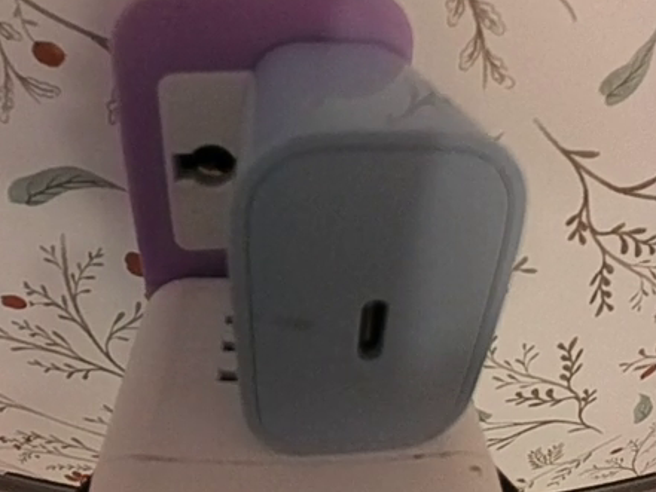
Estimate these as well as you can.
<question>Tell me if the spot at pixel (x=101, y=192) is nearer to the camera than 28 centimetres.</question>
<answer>Yes.</answer>
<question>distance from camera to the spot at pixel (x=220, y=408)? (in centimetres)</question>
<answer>6.6</answer>
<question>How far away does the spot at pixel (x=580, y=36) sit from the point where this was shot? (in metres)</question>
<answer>0.107</answer>
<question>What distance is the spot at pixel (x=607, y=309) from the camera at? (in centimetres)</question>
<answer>16.4</answer>
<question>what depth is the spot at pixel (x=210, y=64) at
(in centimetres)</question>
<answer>6.9</answer>
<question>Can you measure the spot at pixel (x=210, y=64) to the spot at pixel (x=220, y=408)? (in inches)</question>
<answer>1.9</answer>
